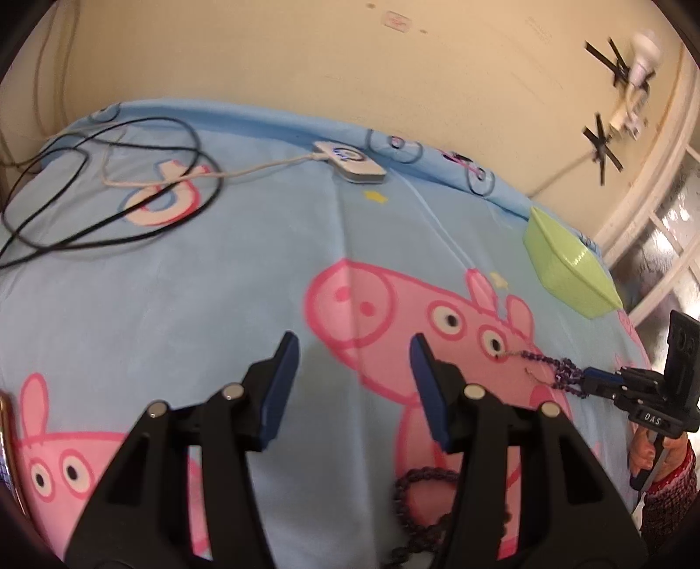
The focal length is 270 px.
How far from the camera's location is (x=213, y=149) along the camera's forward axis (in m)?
0.25

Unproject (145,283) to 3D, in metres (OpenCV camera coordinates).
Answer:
(-0.121, 0.003, 0.124)

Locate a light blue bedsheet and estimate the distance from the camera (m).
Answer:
(263, 272), 0.161 m

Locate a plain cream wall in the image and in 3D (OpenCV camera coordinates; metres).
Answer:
[285,57], at (-0.087, -0.283, 0.253)

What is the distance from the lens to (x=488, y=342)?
7.14 inches

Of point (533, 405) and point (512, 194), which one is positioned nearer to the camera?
point (533, 405)

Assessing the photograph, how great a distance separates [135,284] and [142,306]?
18 mm

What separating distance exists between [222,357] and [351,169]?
237mm

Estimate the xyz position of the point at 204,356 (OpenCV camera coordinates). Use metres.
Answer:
(-0.072, 0.038, 0.113)

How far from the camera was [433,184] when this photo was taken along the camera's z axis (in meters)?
0.36

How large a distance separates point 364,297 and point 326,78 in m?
0.30

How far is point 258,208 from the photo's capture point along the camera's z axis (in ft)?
0.66

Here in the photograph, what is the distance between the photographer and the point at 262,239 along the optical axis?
0.18 m

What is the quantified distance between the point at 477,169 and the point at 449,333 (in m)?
0.32

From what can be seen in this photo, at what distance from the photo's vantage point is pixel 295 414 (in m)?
0.11

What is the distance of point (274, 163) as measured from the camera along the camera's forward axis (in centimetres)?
25.7

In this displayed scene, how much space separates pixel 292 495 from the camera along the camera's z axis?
0.08 m

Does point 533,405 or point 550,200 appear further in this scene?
point 550,200
